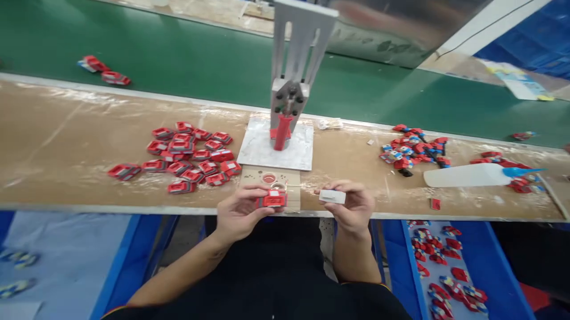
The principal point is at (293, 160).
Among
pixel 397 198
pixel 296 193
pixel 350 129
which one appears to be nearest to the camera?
pixel 296 193

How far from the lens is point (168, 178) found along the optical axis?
1.088 ft

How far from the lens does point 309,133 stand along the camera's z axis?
43.5 cm

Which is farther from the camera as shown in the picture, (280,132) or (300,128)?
(300,128)

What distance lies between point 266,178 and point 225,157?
126 millimetres

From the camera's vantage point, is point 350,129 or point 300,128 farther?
point 350,129

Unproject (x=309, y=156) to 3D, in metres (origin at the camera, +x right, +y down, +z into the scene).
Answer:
(0.046, -0.017, 0.399)

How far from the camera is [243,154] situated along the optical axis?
0.374 meters

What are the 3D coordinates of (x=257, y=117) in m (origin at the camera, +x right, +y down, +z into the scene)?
(-0.111, -0.180, 0.432)

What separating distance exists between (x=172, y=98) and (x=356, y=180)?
661 millimetres

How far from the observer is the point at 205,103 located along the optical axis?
17.13 inches

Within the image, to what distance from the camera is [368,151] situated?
469mm

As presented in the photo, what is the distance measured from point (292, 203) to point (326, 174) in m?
0.146

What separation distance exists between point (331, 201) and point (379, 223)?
55.8 centimetres

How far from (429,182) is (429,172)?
1.74 inches

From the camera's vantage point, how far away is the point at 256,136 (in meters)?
0.399

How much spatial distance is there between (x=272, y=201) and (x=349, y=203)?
13.1 centimetres

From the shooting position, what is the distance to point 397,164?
1.523 ft

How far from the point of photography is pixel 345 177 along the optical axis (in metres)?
0.415

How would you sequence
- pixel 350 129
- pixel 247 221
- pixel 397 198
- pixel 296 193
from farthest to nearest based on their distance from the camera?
1. pixel 350 129
2. pixel 397 198
3. pixel 296 193
4. pixel 247 221

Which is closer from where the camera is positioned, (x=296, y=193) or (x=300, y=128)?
(x=296, y=193)

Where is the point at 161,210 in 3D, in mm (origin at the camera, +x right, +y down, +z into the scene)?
(-293, 147, 312)

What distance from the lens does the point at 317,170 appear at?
0.409 metres
